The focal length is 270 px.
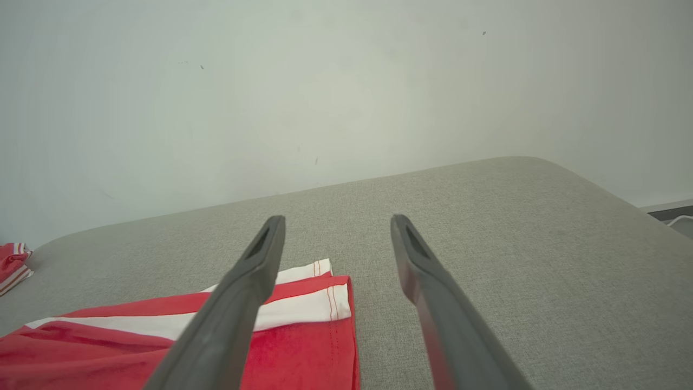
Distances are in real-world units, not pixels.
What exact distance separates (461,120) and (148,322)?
0.61 metres

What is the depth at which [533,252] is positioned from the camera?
0.26 meters

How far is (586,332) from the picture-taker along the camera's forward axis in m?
0.19

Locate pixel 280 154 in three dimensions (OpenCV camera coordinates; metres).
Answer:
(-0.149, -0.089, 0.611)

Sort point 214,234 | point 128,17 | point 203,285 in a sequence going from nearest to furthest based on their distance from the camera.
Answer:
1. point 203,285
2. point 214,234
3. point 128,17

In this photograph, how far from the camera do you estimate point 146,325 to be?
0.775 ft

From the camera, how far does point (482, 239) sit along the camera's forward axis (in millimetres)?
282

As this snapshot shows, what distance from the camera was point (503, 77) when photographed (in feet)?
1.75

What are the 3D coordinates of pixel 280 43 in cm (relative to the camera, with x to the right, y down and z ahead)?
(-12.5, -29.0, 51.1)

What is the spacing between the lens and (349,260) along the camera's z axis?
285mm

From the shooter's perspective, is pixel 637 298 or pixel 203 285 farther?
pixel 203 285

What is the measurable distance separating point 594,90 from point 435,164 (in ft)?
1.19

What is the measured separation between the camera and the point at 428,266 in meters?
0.08

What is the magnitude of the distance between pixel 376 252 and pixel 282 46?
0.44 m

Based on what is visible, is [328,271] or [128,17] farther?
[128,17]

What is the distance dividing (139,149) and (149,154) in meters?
0.02

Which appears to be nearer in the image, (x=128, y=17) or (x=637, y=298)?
(x=637, y=298)

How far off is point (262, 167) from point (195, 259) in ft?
1.07

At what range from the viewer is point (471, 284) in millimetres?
236

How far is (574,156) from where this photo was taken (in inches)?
23.87

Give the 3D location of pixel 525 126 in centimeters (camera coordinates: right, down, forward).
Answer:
(39.8, -14.7, 57.8)

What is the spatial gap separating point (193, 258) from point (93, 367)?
149 millimetres

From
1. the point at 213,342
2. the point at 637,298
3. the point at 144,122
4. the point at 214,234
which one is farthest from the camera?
the point at 144,122
